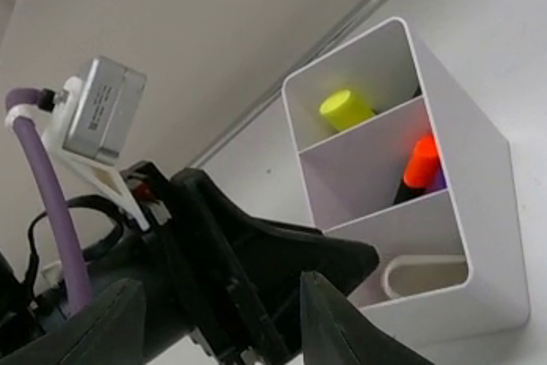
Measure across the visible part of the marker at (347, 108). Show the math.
Actual size: about 2.6 cm
Endpoints: (332, 124), (360, 96)
Apparent size = sqrt((360 - 332)^2 + (124 - 96)^2) = 40 px
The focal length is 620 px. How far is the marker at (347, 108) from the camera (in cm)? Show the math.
Distance = focal length * actual size / apparent size = 620 * 2.6 / 40 = 40.3 cm
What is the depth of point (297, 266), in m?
0.297
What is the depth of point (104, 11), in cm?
61.1
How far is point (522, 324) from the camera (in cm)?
36.4
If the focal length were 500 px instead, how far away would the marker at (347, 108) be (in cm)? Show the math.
Distance = focal length * actual size / apparent size = 500 * 2.6 / 40 = 32.5 cm
